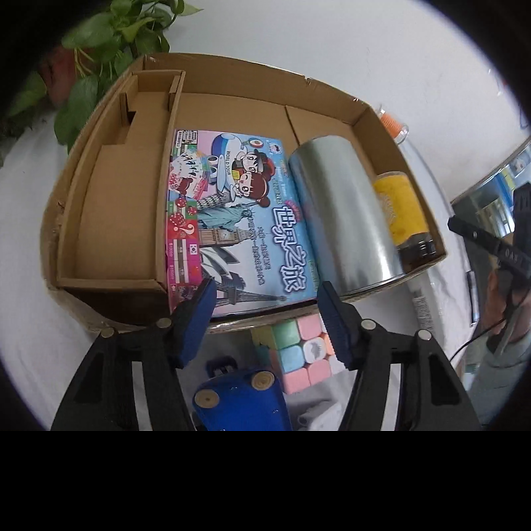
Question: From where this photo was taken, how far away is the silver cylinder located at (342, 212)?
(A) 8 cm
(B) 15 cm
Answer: B

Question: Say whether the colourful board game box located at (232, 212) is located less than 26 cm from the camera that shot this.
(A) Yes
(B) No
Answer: A

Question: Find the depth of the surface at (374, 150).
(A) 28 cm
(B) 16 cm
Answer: A

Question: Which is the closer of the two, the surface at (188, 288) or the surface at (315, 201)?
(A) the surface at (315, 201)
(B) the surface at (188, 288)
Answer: B

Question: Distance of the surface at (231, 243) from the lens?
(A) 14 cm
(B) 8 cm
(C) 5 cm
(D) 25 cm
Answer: A

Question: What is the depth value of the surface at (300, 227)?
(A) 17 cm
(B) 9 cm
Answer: A

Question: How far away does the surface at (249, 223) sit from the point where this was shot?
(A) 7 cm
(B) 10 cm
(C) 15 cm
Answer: C

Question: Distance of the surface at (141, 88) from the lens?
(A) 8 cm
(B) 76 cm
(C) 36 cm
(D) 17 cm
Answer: D

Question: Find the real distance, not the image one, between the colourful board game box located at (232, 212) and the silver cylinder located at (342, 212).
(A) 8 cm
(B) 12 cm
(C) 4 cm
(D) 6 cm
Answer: A

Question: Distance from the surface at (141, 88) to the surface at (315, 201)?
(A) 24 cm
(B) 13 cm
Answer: A

